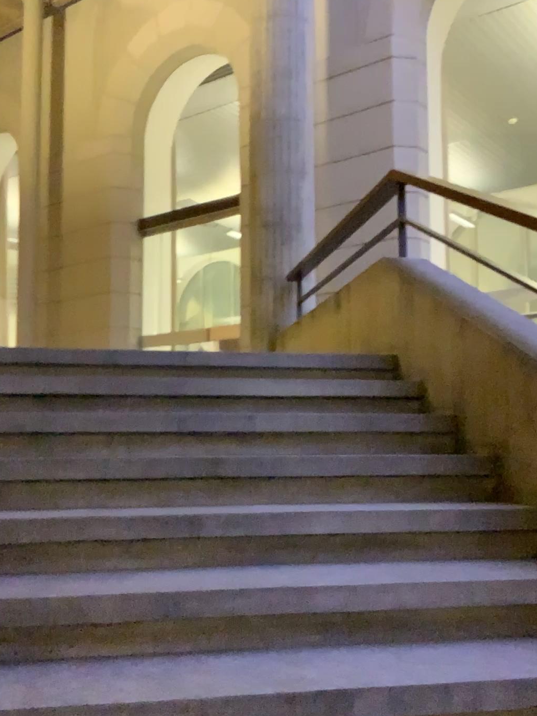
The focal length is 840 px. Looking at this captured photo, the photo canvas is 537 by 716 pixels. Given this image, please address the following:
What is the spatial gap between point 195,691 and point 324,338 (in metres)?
3.23

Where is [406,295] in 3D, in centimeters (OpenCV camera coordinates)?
(61, -28, 373)

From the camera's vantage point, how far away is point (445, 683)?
70.1 inches

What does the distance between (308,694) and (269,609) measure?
0.38 meters

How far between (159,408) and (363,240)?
6.33 ft

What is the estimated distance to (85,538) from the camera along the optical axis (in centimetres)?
233

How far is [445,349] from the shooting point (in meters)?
3.34

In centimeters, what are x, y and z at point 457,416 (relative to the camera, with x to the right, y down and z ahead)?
(72, 22, 320)

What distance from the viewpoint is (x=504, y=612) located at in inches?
85.5

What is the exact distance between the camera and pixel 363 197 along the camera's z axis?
178 inches

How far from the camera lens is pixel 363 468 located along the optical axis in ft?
9.32

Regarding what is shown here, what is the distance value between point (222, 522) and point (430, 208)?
214 cm

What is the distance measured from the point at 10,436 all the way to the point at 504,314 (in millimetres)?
1776

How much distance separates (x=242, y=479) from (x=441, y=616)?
836 mm

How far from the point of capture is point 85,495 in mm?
2552

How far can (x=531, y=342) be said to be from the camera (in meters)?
2.76

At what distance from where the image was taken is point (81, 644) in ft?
6.37

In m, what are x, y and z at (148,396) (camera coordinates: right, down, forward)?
(-0.46, 0.15, 3.21)
